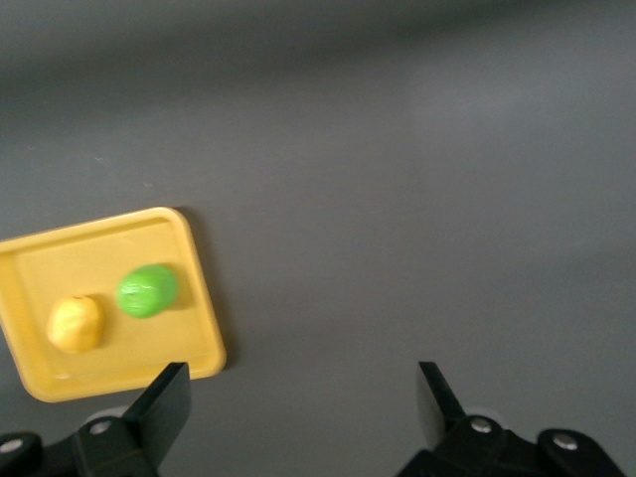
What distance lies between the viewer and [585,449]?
0.092m

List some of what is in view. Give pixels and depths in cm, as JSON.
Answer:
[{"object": "tray", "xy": [199, 298], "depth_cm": 55.7}, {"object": "apple", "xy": [148, 291], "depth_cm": 51.8}, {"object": "potato", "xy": [75, 324], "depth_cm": 54.5}]

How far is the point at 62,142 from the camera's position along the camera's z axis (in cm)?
54.9

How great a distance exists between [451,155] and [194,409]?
54.8cm

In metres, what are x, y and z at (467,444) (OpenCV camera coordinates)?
(0.037, 0.052, 0.097)

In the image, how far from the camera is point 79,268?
0.590m

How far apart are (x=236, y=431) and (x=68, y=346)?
0.283 m

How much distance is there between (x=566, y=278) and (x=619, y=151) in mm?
181

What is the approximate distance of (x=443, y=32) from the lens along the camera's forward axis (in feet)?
1.613

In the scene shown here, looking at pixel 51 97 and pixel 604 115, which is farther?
pixel 51 97

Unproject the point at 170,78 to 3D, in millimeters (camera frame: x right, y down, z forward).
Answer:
(-206, -222, 523)

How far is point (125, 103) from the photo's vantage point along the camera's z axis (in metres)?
0.533

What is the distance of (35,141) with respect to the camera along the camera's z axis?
0.554 m

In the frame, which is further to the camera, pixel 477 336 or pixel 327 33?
pixel 477 336

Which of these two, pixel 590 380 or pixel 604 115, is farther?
pixel 590 380

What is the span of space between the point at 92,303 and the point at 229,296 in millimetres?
204

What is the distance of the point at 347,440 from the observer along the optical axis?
0.603 metres

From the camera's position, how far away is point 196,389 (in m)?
0.603
